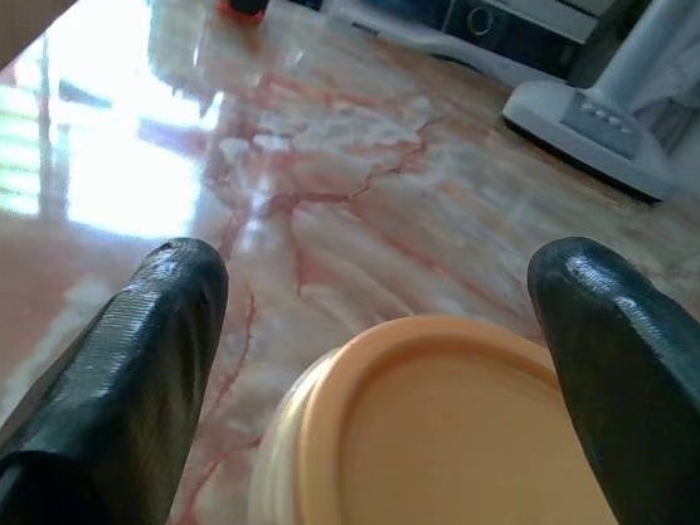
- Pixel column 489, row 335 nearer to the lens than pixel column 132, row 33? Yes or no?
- Yes.
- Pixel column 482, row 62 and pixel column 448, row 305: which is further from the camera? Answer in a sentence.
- Given pixel column 482, row 62 and pixel column 448, row 305, the farther one from the lens is pixel column 482, row 62.
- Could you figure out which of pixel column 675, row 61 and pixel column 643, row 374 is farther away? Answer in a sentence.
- Depth comparison of pixel column 675, row 61 and pixel column 643, row 374: the farther is pixel column 675, row 61.
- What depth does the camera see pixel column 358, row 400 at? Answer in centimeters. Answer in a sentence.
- The distance between the lens and pixel column 358, row 400 is 15.0 cm.
